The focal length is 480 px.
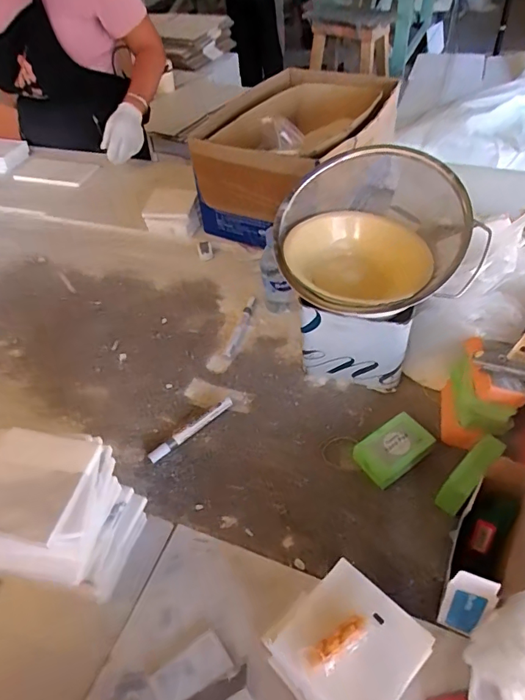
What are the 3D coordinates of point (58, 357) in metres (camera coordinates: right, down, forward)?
(-0.355, 0.013, 0.831)

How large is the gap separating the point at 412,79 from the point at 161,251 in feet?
5.654

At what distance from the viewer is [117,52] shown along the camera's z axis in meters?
1.289

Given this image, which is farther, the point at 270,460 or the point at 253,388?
the point at 253,388

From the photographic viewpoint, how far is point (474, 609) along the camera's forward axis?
0.457 meters

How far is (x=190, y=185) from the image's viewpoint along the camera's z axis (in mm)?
1134

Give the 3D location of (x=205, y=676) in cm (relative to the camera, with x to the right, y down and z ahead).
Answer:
(-5.8, 33.2, 48.5)

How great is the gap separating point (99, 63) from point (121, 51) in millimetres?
108

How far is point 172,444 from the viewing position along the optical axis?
2.240 feet

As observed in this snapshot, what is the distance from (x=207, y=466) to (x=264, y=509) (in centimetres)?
10.4

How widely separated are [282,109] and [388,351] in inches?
26.87

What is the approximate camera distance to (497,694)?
38.7cm

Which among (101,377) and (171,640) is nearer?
(171,640)

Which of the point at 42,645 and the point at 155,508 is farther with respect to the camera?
the point at 155,508

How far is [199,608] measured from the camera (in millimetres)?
521

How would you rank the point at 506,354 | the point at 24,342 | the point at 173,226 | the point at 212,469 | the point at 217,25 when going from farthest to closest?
the point at 217,25 → the point at 173,226 → the point at 24,342 → the point at 212,469 → the point at 506,354

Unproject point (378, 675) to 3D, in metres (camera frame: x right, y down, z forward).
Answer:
(0.096, 0.269, 0.395)

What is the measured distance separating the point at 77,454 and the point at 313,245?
1.309 ft

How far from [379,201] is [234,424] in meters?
0.630

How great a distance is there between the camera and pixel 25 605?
1.807 feet

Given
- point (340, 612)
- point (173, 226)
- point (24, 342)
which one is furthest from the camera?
point (173, 226)

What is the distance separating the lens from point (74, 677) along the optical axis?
50.2cm

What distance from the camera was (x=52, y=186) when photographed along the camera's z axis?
126.2cm
